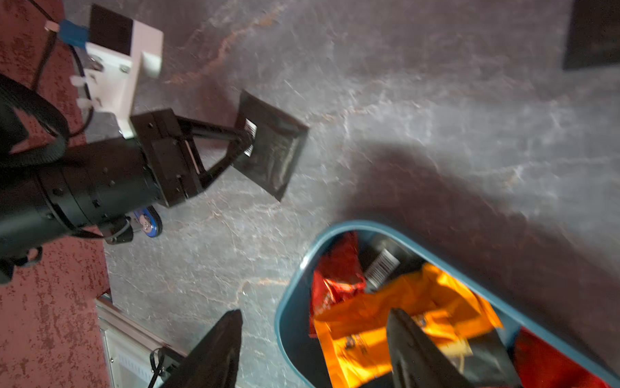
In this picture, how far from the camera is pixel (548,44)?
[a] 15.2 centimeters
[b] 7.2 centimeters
a
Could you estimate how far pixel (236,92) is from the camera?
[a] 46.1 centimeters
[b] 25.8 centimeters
b
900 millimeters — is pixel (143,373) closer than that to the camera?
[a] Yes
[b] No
a
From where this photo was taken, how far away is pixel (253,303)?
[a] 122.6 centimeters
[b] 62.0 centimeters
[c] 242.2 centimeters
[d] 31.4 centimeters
d
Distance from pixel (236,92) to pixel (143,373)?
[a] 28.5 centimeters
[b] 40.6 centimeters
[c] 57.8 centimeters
c
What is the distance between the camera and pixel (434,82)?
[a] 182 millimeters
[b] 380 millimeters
a
